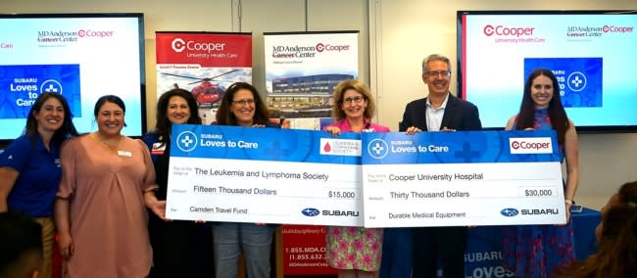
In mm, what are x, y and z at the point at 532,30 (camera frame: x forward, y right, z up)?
(4836, 2076, 1050)

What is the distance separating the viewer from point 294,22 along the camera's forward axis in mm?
5023

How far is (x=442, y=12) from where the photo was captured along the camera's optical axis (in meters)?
5.07

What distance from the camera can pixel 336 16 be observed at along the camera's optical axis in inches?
198

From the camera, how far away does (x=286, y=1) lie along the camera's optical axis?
5.02m

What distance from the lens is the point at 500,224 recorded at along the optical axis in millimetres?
2922

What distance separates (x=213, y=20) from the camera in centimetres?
499

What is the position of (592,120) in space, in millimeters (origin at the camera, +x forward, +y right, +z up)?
(4941, 2713, 180)

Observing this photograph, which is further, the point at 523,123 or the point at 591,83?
the point at 591,83

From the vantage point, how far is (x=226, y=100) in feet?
10.2

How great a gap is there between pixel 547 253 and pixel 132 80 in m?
3.78

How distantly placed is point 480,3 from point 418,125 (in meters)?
2.48

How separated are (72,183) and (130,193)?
34cm

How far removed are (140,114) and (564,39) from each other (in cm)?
416

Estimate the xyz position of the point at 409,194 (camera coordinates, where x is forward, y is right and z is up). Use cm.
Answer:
(292, 53, -32)

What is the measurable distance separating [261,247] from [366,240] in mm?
613

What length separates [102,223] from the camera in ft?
9.28

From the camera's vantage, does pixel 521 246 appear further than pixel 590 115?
No

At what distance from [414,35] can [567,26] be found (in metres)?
1.47

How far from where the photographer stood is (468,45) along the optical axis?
482 centimetres
